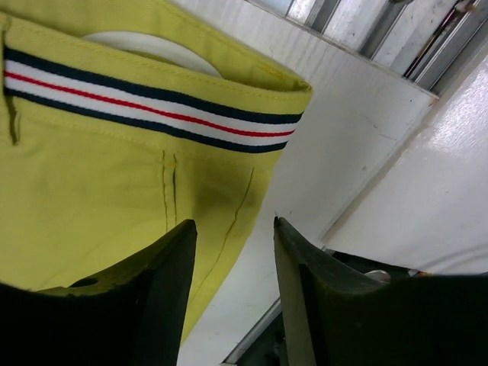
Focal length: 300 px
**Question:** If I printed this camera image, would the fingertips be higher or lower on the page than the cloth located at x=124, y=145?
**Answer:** lower

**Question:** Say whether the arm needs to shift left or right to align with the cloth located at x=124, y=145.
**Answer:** left

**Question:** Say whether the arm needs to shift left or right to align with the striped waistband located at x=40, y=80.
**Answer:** left

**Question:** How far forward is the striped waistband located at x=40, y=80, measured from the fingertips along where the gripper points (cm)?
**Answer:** 3.1 cm

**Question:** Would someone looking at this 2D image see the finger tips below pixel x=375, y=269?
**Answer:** no

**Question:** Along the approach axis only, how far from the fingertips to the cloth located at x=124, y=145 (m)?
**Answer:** 0.028 m

